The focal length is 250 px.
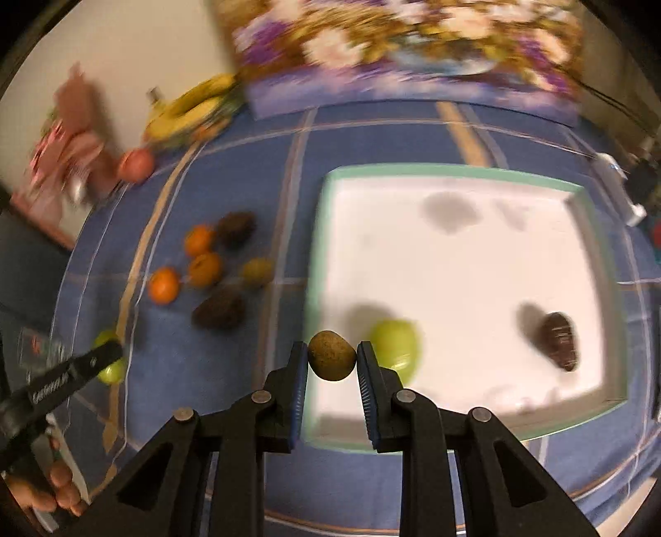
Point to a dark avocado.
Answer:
[559,341]

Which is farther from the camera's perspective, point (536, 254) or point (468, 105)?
point (468, 105)

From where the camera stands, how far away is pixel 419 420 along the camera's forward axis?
0.063 m

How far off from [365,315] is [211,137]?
1.336 ft

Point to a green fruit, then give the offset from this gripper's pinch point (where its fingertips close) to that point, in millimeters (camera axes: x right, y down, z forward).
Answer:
(397, 345), offset (42, 2, 24)

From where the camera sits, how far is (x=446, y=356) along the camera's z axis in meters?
0.172

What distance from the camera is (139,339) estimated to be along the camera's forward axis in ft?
0.778

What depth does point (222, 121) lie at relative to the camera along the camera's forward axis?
358 mm

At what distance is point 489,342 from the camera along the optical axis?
0.167m

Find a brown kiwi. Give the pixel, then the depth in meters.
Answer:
[331,360], 0.114 meters

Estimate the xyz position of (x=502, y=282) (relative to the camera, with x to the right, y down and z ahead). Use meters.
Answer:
(0.149, -0.001, 0.181)

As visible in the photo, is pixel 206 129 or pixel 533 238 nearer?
pixel 533 238

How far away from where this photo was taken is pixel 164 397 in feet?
0.669

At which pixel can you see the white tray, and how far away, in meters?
(530, 255), 0.183 meters

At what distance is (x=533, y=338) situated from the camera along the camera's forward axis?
0.158m

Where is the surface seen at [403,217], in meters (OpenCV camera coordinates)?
(0.069, -0.062, 0.223)

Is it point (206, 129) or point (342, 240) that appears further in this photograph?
point (206, 129)

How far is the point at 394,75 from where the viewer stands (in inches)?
10.66

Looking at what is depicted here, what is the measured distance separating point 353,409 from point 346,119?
0.350 meters

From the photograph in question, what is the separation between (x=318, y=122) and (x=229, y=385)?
1.137 ft

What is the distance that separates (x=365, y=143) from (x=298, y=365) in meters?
0.273
